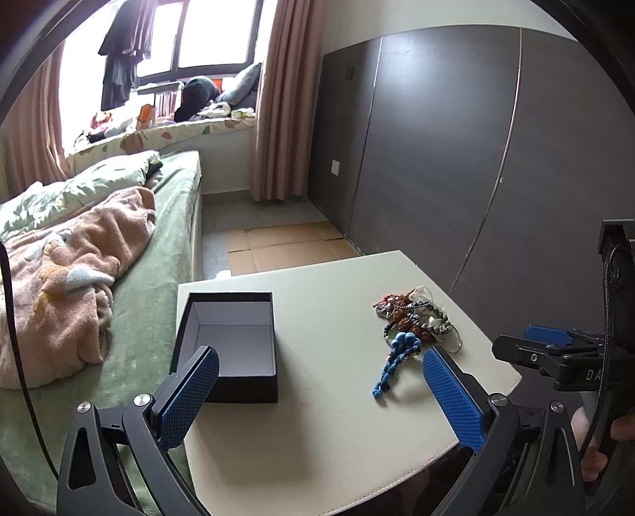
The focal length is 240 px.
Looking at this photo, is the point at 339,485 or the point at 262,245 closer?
the point at 339,485

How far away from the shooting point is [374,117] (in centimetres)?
95.9

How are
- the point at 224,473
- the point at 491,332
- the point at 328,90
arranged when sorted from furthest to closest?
the point at 328,90
the point at 491,332
the point at 224,473

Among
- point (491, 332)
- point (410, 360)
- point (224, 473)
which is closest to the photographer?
point (224, 473)

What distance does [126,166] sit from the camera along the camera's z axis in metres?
0.608

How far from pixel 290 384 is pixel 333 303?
14.7 cm

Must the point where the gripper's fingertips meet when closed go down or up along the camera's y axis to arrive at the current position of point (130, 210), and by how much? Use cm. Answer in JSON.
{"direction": "up", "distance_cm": 18.9}

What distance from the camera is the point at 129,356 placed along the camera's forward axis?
23.2cm

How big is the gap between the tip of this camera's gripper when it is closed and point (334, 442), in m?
0.150

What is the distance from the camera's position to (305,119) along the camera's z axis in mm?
1410

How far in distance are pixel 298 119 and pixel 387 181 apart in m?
0.876

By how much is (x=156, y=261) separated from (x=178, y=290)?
0.376 feet

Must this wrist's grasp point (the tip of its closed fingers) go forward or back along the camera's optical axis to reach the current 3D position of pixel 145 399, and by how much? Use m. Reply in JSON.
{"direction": "back", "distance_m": 0.070}

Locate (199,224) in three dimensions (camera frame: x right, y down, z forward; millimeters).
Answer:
(-586, -256, 1079)

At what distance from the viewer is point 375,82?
0.875 meters

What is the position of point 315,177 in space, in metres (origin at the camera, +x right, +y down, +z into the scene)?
(-0.027, -0.720, 1.687)

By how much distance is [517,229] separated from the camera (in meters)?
0.502

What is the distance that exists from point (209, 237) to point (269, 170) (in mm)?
618

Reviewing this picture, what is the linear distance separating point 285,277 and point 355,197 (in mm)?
997

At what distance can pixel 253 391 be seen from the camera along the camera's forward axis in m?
0.208

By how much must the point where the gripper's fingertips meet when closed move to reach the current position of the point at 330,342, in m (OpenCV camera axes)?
(0.015, 0.050, 0.177)

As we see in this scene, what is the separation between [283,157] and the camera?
1.497 metres

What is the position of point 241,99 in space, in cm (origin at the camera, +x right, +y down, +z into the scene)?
(-58.0, -131.3, 140.4)

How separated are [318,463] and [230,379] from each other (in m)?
0.117

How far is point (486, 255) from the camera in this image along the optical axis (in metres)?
0.618

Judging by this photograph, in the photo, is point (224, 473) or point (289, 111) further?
point (289, 111)

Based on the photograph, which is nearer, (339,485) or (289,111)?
(339,485)
